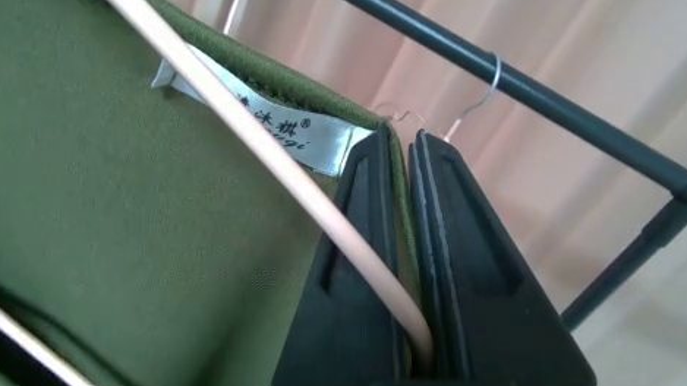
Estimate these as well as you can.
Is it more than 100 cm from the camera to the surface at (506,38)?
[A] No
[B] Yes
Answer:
A
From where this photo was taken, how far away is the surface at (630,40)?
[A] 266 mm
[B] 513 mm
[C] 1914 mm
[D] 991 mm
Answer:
B
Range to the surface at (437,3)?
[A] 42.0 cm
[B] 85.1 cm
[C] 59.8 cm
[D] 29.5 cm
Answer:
C
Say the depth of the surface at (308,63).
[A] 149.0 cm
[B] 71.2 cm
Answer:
B
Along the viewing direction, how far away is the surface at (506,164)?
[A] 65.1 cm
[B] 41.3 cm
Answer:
A
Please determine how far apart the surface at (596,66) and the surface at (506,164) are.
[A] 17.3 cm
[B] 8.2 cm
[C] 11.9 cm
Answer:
A
